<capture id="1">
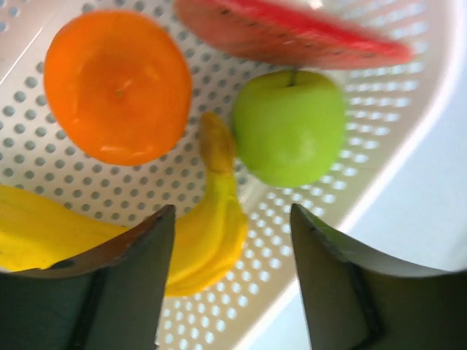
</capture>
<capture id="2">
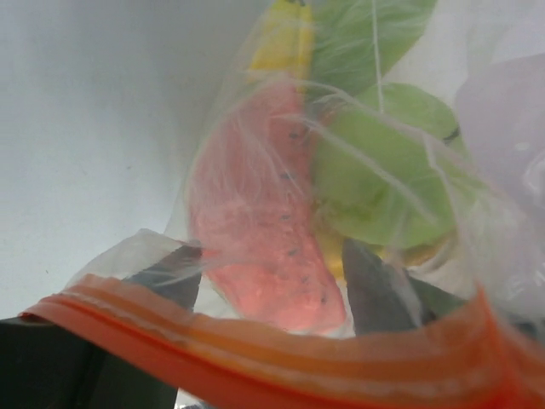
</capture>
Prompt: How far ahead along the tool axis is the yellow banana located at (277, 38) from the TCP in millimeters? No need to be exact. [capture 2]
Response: Approximately 128 millimetres.

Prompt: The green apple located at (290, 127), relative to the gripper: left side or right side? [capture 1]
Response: It's right for the green apple located at (290, 127).

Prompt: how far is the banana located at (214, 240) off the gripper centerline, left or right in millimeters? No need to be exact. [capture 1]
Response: 10 millimetres to the left.

